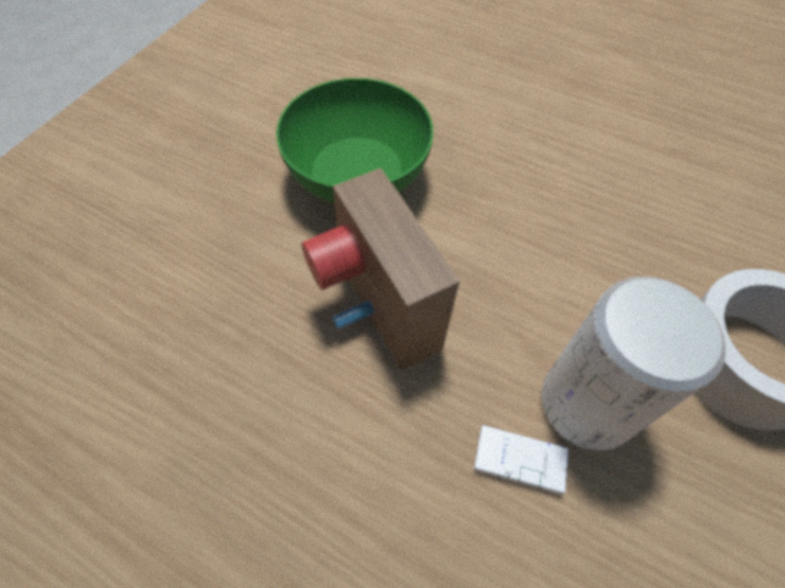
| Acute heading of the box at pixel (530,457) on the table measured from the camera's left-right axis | 15 degrees |
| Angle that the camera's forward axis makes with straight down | 30 degrees |
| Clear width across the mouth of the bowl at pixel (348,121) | 13 cm |
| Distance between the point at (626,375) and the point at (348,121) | 34 cm |
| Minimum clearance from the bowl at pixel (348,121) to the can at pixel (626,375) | 17 cm |
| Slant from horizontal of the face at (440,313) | 90 degrees |
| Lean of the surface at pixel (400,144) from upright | 42 degrees |
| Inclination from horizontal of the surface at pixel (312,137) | 53 degrees |
